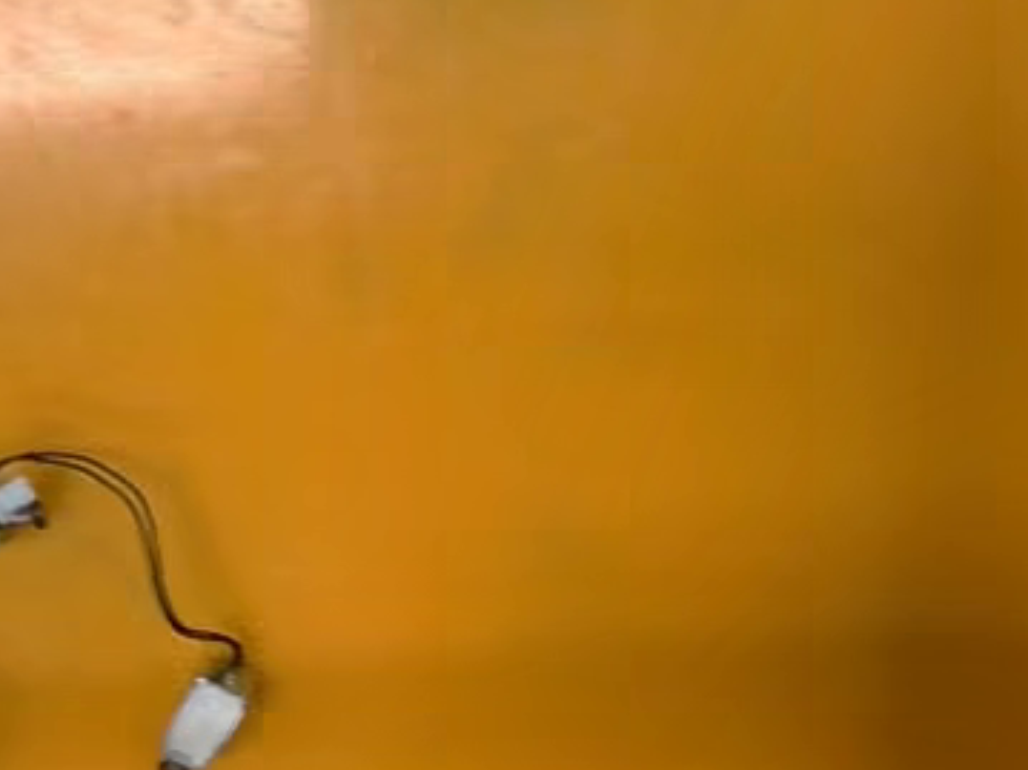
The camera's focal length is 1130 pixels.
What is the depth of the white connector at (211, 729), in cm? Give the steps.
Physical size ≈ 1.2 cm
Opposite edges: (177, 710), (230, 740)
Size in pixels = √((230 - 177)² + (740 - 710)²) = 61 px
Depth = focal length · physical size / size in pixels = 1130 · 1.2 / 61 = 22.2 cm
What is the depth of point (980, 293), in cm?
21.5
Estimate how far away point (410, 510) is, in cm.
22.4
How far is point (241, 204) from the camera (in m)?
0.202
